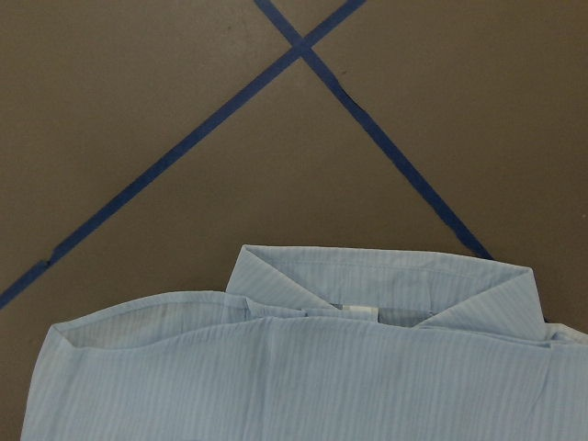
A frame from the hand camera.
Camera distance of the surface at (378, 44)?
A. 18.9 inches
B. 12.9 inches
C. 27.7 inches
B.
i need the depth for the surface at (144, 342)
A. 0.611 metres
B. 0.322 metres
B.
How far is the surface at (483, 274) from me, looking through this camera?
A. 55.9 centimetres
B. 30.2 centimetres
B.
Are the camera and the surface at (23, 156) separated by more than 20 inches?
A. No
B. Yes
A.
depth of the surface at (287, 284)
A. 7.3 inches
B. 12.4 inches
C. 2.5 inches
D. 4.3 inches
B.
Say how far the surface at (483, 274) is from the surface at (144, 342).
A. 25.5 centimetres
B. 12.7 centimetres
A.
